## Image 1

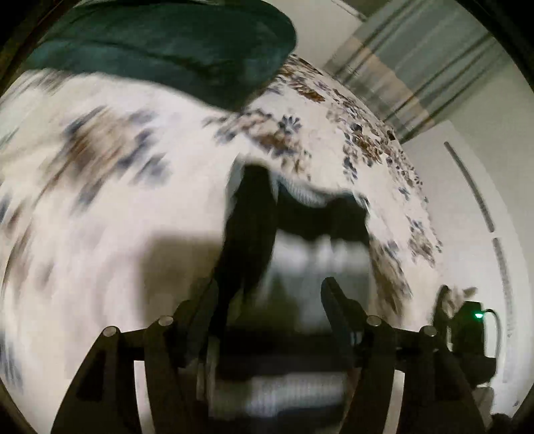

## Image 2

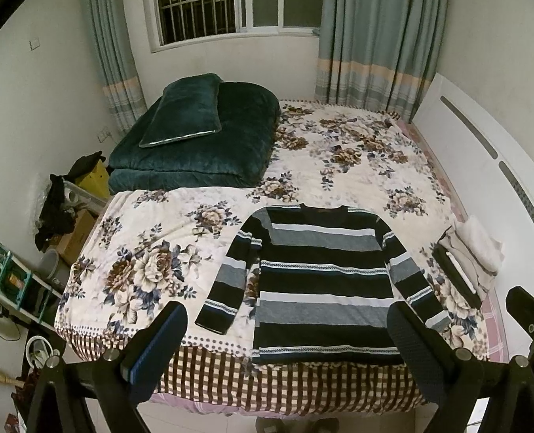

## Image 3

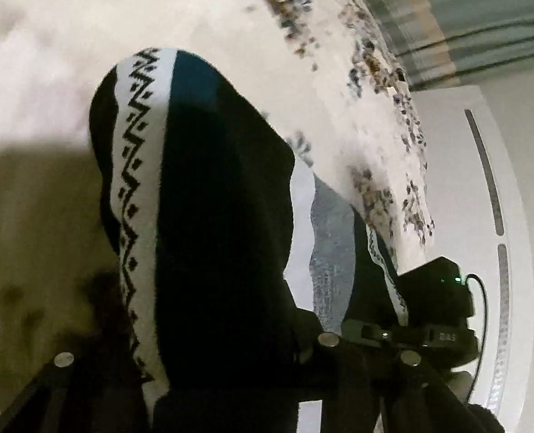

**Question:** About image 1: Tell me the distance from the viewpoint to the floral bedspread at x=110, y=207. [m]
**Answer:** Estimated at 0.172 meters.

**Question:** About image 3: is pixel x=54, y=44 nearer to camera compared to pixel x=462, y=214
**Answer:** Yes.

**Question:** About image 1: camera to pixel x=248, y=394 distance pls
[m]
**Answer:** Around 0.154 meters.

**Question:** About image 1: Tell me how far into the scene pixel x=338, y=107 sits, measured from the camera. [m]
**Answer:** About 0.606 meters.

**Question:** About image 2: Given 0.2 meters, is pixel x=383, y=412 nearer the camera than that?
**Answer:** No.

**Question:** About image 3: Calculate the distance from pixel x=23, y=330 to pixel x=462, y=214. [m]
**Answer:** It's about 1.213 meters.

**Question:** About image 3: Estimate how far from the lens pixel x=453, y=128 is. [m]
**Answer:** The depth is 1.065 meters.

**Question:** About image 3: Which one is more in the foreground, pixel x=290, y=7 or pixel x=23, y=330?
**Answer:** Pixel x=23, y=330 is closer.

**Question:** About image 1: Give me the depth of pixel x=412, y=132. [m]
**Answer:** 1.100 meters from the camera.

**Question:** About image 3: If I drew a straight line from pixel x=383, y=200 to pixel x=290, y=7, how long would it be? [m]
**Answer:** My estimate is 0.346 meters.

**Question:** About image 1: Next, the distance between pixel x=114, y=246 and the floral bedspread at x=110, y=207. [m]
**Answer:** I get 0.046 meters.

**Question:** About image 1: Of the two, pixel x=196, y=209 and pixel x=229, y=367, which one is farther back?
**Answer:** Pixel x=196, y=209, it's more distant.

